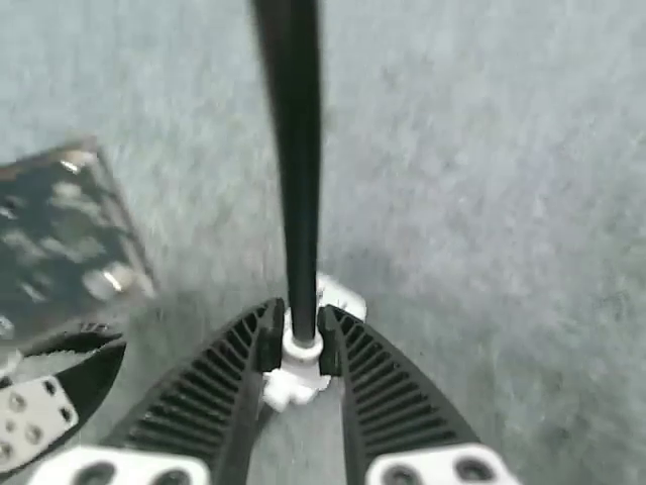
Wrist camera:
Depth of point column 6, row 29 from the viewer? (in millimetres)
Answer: approx. 294 mm
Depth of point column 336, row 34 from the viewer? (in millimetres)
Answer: approx. 281 mm
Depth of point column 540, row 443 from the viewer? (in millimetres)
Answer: approx. 199 mm
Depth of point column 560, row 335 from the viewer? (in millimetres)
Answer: approx. 214 mm
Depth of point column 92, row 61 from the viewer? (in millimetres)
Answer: approx. 282 mm
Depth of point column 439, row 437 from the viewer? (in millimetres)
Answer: approx. 84 mm
